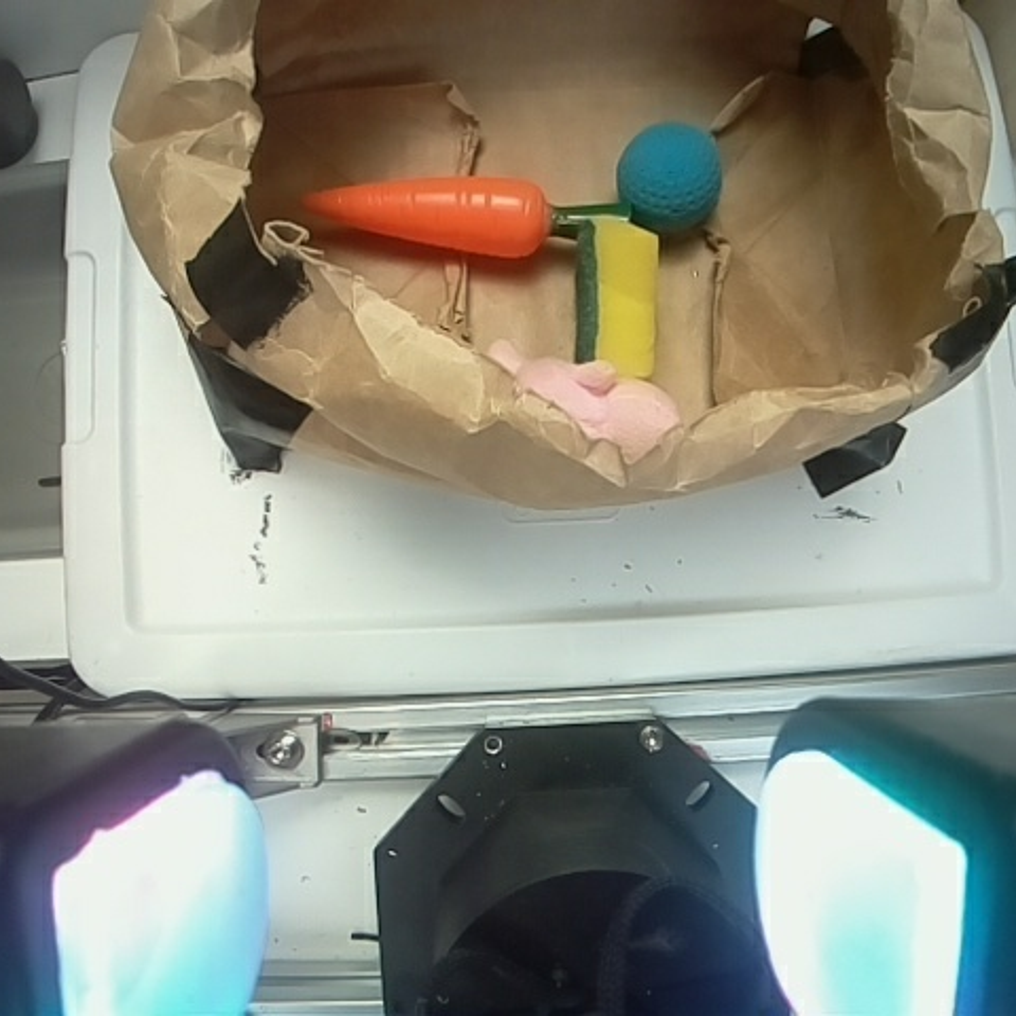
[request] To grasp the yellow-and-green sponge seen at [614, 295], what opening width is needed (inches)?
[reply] About 1.2 in across.
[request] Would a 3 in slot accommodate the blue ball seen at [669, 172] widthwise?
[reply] yes
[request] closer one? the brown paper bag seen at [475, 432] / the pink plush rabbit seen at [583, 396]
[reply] The brown paper bag is closer to the camera.
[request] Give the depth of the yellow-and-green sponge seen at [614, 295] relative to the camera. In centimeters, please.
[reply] Somewhere near 25.6 cm.
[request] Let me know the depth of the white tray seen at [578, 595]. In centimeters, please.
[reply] 28.1 cm.
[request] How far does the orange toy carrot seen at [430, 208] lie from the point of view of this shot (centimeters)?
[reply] Its depth is about 26.5 cm.
